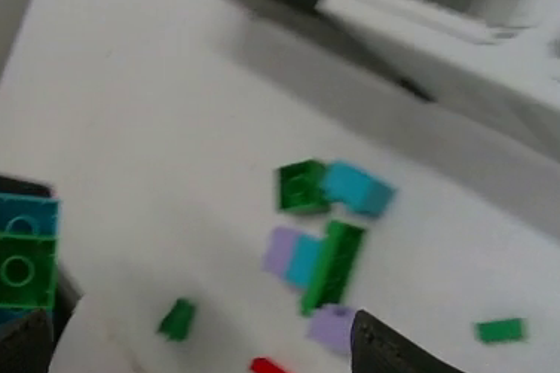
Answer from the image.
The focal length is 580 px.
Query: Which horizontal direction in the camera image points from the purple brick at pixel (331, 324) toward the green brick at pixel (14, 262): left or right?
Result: left
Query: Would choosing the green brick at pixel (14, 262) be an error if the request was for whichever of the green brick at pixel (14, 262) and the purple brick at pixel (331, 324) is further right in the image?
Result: yes
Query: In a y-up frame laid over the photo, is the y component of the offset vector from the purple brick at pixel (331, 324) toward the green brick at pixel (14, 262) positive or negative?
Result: positive
